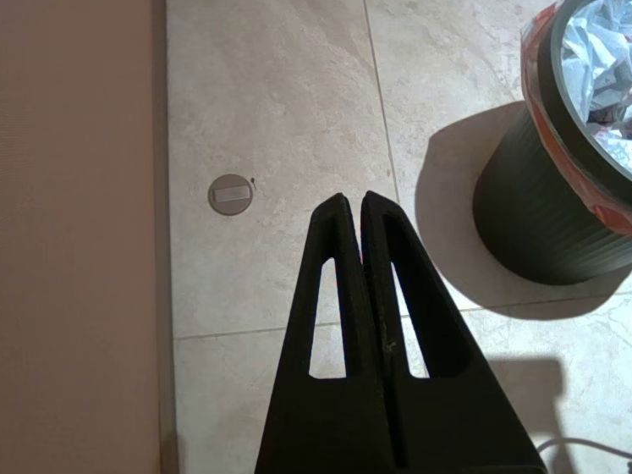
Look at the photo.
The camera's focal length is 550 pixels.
Query: How far is the spot at pixel (568,372) from where the picture was taken (centimeters)? A rough figure will do.
Result: 66
Query: Where in the image can you see the black bin?
Result: (544,222)
